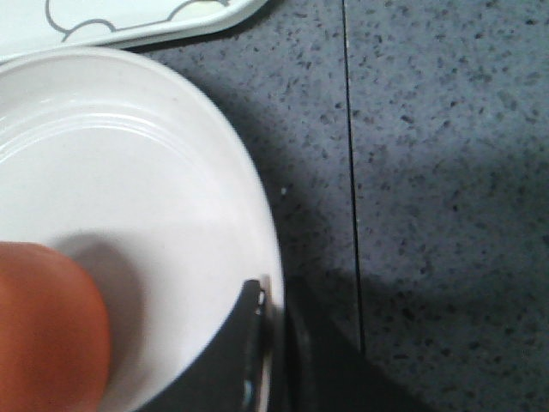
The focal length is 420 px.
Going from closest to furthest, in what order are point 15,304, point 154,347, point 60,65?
point 15,304 < point 154,347 < point 60,65

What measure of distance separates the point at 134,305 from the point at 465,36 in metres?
0.142

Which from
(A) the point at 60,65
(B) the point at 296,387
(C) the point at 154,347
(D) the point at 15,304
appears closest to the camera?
(B) the point at 296,387

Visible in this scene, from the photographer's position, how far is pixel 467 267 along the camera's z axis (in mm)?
123

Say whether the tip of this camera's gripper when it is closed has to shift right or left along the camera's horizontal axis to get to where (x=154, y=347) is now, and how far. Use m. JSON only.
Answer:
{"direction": "left", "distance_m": 0.040}

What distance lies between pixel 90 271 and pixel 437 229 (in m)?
0.115

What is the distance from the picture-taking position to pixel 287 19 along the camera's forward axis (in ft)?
0.551

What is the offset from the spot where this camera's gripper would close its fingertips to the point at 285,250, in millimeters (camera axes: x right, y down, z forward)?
(1, -14, 24)

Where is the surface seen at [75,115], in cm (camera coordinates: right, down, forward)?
(-7.6, -3.1, 16.4)

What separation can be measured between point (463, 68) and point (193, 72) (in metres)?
0.101

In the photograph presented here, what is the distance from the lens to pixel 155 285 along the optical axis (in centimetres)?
13.8

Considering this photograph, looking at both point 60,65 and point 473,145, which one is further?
point 60,65

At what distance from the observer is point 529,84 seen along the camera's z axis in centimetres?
13.3

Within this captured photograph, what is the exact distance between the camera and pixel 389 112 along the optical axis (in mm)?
144

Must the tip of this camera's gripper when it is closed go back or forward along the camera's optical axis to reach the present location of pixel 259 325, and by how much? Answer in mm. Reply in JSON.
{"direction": "back", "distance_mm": 27}

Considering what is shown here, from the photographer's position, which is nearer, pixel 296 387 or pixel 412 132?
pixel 296 387

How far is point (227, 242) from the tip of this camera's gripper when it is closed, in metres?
0.029

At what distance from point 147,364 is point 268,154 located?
8.0 centimetres

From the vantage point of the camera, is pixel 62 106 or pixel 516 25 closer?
pixel 516 25

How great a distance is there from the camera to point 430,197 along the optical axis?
0.434 feet

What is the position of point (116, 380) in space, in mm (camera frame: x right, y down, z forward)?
(-49, 58, 133)

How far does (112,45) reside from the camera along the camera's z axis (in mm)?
183

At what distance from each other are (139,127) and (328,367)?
114 mm

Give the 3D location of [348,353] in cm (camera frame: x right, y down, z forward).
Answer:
(1.4, 2.8, 7.7)

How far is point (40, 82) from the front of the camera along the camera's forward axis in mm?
160

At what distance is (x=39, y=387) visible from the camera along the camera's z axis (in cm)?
10.5
